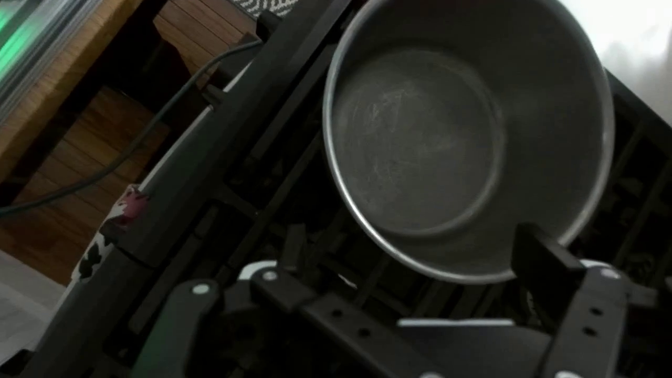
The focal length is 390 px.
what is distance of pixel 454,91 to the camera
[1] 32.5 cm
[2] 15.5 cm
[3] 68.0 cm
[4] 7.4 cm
[1] 32.5 cm
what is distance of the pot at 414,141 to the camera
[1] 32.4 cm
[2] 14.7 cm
[1] 32.4 cm
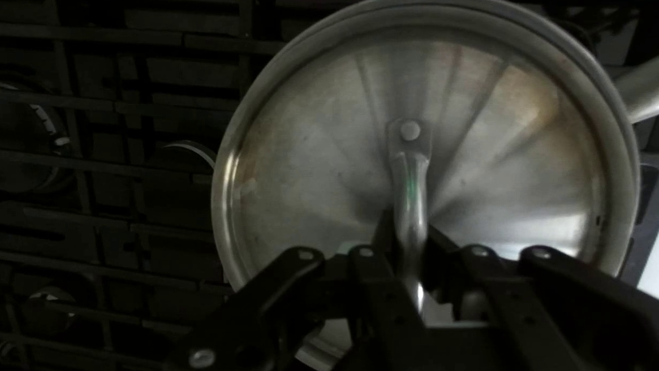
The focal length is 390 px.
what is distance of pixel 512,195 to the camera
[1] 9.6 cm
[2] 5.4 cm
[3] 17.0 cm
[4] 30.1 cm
[3] 17.0 cm
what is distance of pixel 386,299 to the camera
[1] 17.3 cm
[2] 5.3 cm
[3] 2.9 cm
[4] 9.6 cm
[4] 9.6 cm
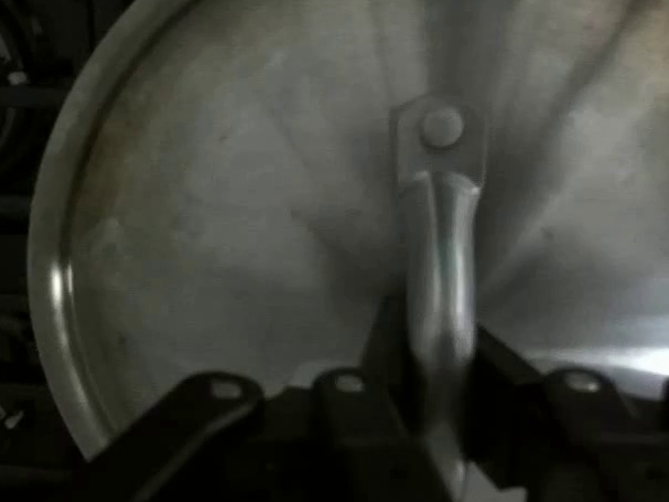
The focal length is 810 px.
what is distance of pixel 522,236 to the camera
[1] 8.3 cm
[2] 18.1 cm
[2] 18.1 cm
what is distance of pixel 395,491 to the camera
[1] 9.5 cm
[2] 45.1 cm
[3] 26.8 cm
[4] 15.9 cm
[1] 9.5 cm
